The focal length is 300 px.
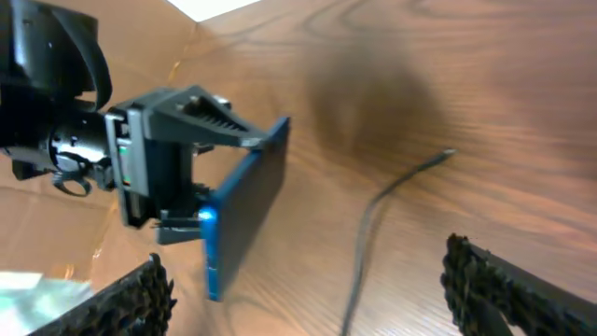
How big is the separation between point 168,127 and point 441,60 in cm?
29.7

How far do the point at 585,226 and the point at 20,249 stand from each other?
41.01 inches

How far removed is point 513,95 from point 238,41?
56.2 cm

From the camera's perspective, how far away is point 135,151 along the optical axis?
19.6cm

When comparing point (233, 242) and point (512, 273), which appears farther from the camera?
point (233, 242)

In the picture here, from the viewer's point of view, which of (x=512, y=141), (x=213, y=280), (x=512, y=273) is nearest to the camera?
(x=512, y=273)

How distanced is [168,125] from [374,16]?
35.4cm

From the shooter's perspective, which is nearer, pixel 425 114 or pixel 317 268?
pixel 425 114

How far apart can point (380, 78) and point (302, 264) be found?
25.0cm

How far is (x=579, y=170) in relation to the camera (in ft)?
0.752

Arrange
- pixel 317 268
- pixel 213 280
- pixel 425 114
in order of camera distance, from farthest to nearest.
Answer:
pixel 317 268 > pixel 425 114 > pixel 213 280

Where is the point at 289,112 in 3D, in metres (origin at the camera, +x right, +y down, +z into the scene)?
(-0.009, -0.085, 0.477)

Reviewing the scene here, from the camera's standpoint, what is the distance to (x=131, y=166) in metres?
0.202

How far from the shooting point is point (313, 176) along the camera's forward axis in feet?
1.318

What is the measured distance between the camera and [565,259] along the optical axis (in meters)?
0.218

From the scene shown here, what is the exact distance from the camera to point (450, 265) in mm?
90

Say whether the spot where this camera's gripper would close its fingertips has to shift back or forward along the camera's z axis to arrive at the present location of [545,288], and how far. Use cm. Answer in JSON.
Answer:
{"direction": "back", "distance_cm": 3.0}

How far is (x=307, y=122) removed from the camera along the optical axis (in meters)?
0.444

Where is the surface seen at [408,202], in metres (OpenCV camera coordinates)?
(0.115, 0.036, 0.308)

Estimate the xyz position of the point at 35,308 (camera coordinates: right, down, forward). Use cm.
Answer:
(-67.8, 37.0, 78.4)

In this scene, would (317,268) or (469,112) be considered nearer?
(469,112)

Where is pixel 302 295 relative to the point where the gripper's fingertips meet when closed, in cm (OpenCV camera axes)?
(0.8, 11.6, 25.9)

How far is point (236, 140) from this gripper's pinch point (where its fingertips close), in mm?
123

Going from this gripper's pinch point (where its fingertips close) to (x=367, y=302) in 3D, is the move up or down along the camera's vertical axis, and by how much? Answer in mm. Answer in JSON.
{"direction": "down", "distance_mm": 101}

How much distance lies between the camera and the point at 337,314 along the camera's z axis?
0.318m

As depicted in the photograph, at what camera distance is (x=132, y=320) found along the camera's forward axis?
7.4cm

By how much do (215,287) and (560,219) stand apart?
254mm
